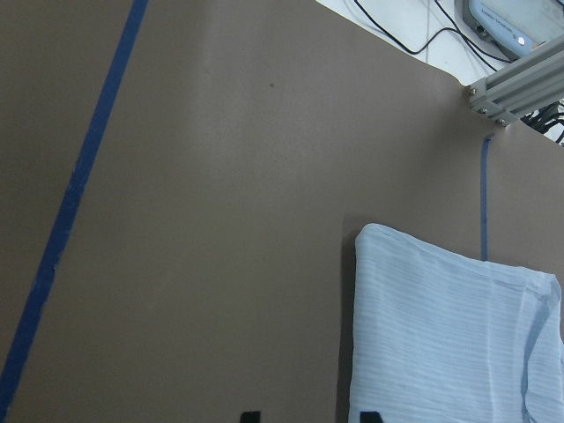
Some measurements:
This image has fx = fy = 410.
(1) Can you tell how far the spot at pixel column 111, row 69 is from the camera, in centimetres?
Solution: around 29.5 centimetres
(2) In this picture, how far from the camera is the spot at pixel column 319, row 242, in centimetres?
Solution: around 34.7 centimetres
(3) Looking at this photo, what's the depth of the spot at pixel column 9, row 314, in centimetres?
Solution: around 23.4 centimetres
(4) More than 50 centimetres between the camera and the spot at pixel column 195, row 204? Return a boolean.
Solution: false
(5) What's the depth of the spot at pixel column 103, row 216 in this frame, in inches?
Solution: around 10.6 inches
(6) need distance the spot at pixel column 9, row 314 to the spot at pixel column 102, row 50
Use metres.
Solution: around 0.188 metres
